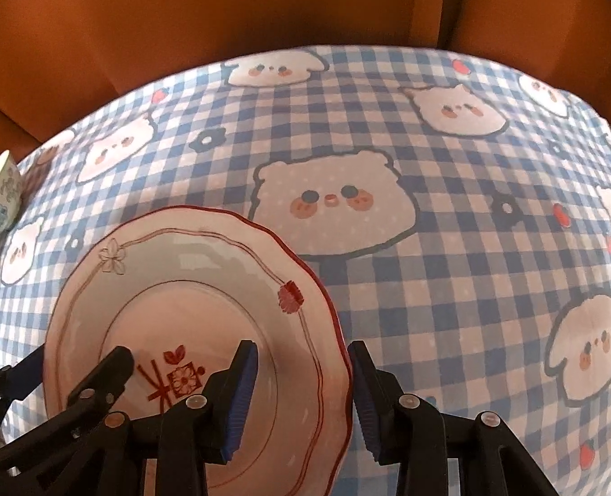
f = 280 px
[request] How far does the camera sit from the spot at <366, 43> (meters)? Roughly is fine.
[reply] about 0.24 m
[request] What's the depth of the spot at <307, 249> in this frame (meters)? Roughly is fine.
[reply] about 0.15 m
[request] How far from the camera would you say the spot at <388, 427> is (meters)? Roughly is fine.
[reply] about 0.06 m
